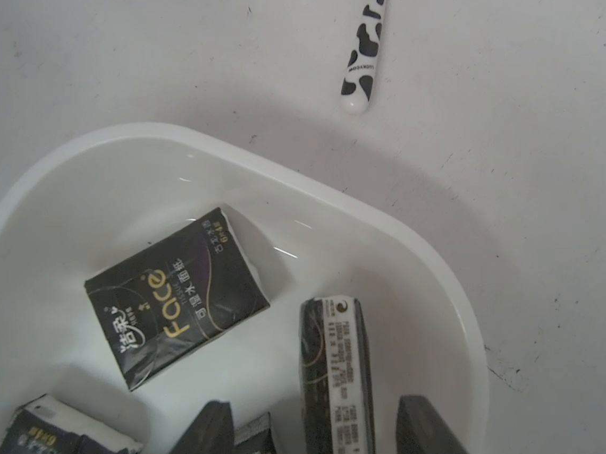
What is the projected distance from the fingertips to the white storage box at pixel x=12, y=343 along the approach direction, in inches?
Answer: Roughly 1.7 in
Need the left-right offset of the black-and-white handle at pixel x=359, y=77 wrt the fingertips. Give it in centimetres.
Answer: Right: 3.7 cm
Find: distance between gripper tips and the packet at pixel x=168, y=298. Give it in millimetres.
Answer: Roughly 77 mm
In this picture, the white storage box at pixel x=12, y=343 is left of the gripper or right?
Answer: Left
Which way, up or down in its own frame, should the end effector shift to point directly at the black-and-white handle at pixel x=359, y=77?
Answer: Up
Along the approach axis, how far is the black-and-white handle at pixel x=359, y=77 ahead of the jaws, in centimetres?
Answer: Roughly 14.3 cm
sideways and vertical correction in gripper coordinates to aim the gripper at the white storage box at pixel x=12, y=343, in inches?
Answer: Left: 4.5 in and down: 0.9 in
